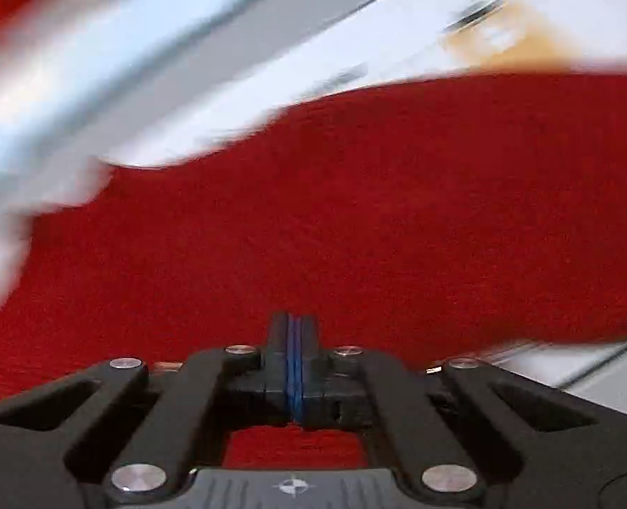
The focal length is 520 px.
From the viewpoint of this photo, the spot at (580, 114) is 25.0 cm away.
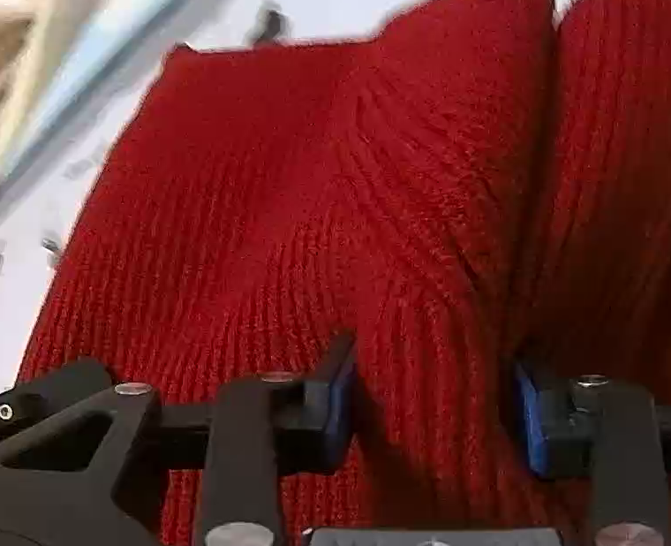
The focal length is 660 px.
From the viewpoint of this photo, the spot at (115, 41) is 79.1 cm away.
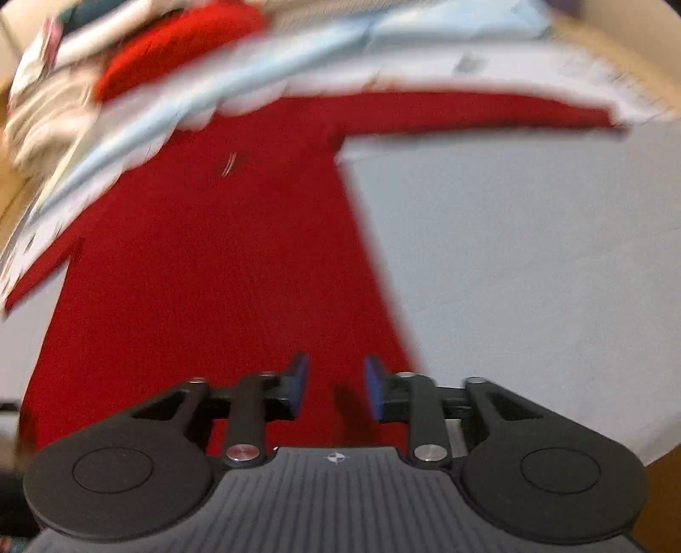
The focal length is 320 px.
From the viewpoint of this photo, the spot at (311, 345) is 22.4 cm away.
